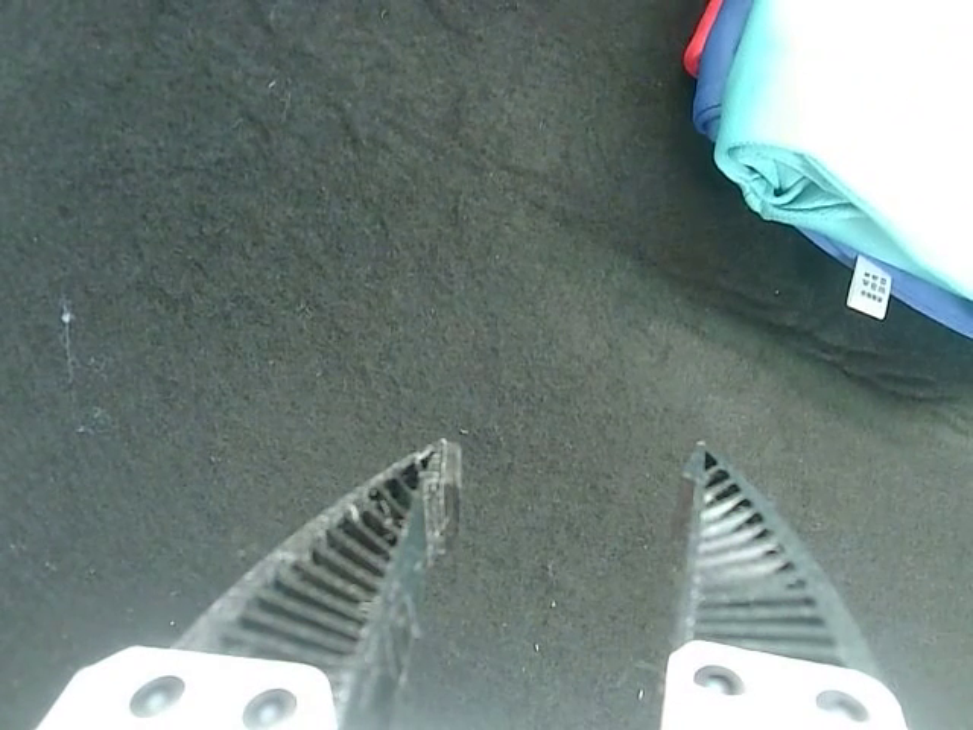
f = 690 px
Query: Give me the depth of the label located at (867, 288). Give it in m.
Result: 0.234 metres
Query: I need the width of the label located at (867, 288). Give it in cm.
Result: 1.4 centimetres
